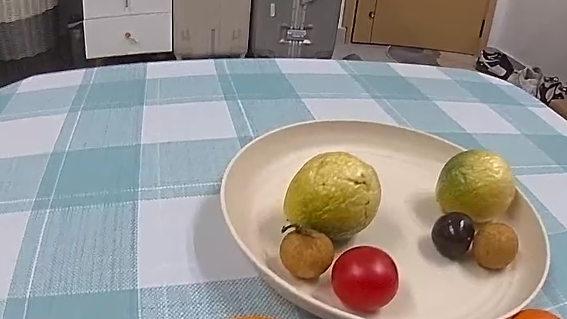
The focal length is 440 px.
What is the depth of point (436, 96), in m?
0.570
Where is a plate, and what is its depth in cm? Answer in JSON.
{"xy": [443, 299], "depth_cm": 27.2}
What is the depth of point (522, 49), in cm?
244.5
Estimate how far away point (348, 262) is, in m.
0.249
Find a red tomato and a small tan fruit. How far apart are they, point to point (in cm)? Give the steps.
Red tomato: pixel (363, 276), depth ~ 24.2 cm
Small tan fruit: pixel (494, 244), depth ~ 28.2 cm
Gap across the image ~ 10.1 cm
Depth gap = 28.2 - 24.2 = 4.0 cm
Straight-line distance = sqrt(gap across the image**2 + depth gap**2) = sqrt(10.1**2 + 4.0**2) = 10.9 cm
